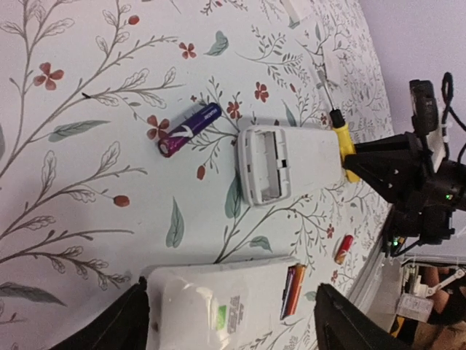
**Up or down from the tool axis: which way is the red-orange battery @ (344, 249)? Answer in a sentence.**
Move the gripper down.

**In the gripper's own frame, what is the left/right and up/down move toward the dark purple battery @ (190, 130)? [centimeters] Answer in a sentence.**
Move 2.2 centimeters left and 5.2 centimeters up.

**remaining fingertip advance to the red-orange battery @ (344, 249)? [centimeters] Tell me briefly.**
About 14.2 centimeters.

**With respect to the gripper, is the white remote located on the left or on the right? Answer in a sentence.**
That's left.

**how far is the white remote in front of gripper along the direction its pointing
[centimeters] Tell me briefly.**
1.3 centimeters.

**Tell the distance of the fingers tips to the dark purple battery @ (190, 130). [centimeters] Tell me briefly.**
8.3 centimeters away.

